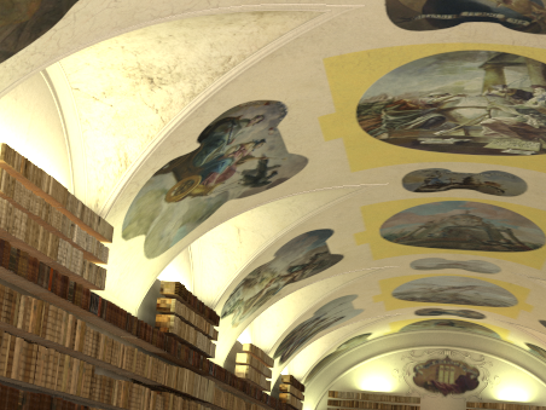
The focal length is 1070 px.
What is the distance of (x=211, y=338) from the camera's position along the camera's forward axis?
72.7 feet

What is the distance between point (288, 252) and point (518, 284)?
8.54 meters

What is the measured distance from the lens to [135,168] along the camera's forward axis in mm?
15247

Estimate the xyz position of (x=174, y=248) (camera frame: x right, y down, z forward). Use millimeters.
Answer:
(-1703, 762, 18688)

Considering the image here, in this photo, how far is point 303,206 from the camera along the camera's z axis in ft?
70.8

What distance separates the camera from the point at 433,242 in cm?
2596

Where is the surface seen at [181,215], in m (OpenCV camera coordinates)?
(-1.50, 0.19, 17.86)

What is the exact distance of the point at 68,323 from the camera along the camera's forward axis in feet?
44.7

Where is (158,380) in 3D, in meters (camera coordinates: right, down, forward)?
(-1.93, 2.96, 18.00)

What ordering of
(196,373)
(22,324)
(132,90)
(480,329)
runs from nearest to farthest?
1. (22,324)
2. (132,90)
3. (196,373)
4. (480,329)

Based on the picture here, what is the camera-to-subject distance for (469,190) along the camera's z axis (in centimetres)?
2137

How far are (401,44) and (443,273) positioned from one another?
1587 centimetres

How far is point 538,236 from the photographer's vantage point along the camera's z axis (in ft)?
77.7

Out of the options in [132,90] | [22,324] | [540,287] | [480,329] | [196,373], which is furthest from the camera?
[480,329]

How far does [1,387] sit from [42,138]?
392 cm

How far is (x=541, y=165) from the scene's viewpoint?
19.0 meters

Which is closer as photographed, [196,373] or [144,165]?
[144,165]

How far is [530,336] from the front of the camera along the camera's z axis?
1418 inches

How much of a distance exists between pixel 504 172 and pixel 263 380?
11.3 metres

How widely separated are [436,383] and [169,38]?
27.8 m

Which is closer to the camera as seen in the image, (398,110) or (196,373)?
(398,110)

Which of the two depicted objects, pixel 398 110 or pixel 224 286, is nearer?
pixel 398 110

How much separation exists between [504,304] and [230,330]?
35.6 ft
